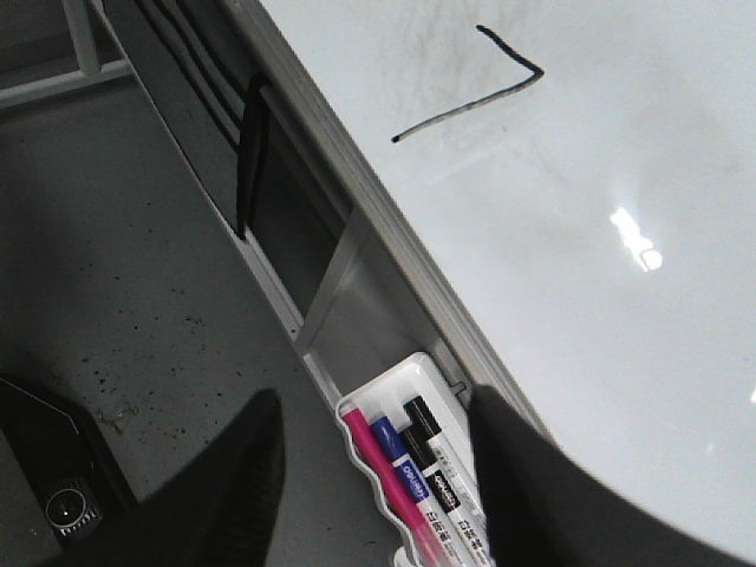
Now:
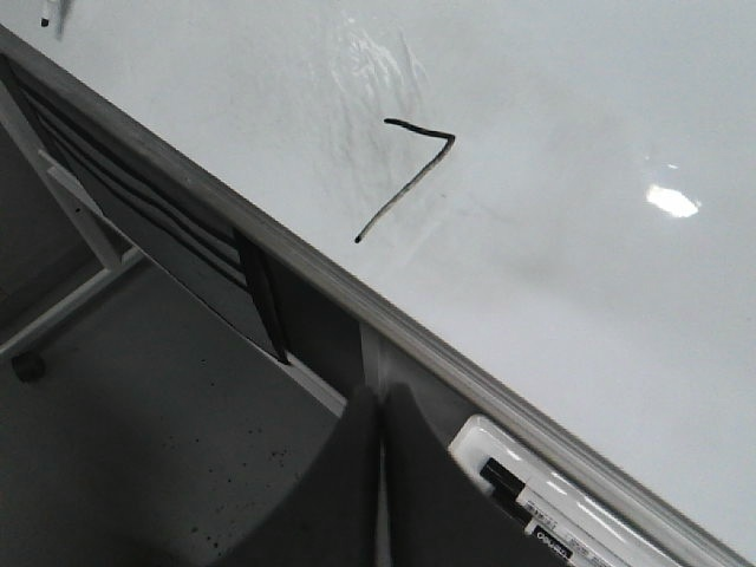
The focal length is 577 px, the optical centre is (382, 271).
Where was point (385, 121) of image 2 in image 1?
[478, 27]
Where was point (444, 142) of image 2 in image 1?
[530, 74]
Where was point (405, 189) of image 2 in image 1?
[468, 107]
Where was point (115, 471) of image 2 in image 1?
[22, 276]
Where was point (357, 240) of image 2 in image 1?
[394, 139]
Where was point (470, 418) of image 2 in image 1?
[413, 355]
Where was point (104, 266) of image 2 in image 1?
[80, 68]
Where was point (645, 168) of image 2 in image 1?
[720, 181]
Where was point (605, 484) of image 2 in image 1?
hidden
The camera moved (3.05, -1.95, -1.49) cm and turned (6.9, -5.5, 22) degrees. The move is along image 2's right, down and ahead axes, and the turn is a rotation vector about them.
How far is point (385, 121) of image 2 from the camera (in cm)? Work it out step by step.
Same point in image 1: (478, 27)
Lens distortion: small
Corrected for the turn = (478, 27) rotated by (-6.9, 5.5, -22) degrees = (446, 74)
Shift in x = 446 - 385 = 61 px
Pixels from centre = 446 - 382 = 64 px
Depth = (focal length * move right - pixels from centre * move ahead) / shift = (577 * 3.05 - 64 * (-1.49)) / 61 = (1759.85 - (-95.36)) / 61 = 1855.21 / 61 = 30.4 cm
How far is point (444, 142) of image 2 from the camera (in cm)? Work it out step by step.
Same point in image 1: (530, 74)
Lens distortion: small
Corrected for the turn = (530, 74) rotated by (-6.9, 5.5, -22) degrees = (511, 94)
Shift in x = 511 - 444 = 67 px
Pixels from centre = 511 - 382 = 129 px
Depth = (focal length * move right - pixels from centre * move ahead) / shift = (577 * 3.05 - 129 * (-1.49)) / 67 = (1759.85 - (-192.21)) / 67 = 1952.06 / 67 = 29.1 cm
